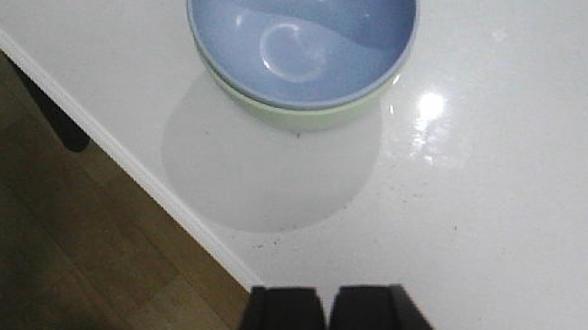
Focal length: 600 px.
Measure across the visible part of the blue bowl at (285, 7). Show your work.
Actual span ≈ 13.4 cm
Edge pixels: (188, 7), (416, 7)
Apparent span = 416 - 188 = 228 px
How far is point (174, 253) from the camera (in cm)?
114.8
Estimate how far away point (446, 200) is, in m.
0.38
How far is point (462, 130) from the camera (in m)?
0.40
